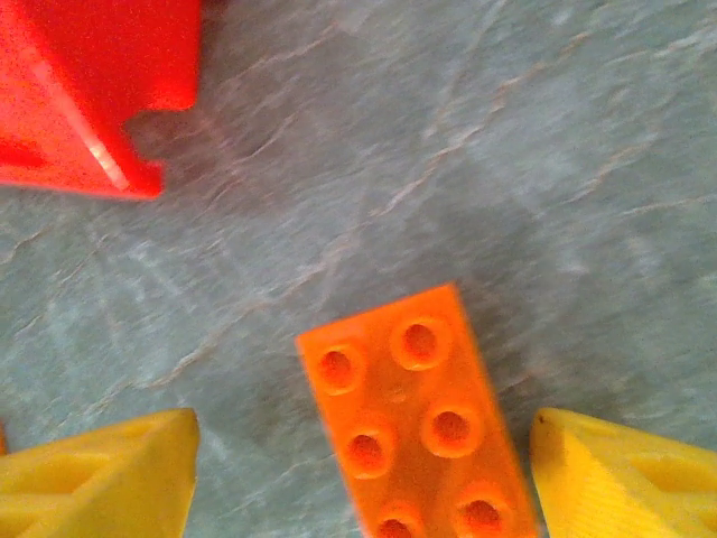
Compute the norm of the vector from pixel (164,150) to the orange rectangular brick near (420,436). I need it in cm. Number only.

9.4

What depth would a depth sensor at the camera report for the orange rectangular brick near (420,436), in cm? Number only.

8.0

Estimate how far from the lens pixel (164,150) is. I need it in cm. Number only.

11.4

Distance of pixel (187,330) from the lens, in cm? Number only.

11.3

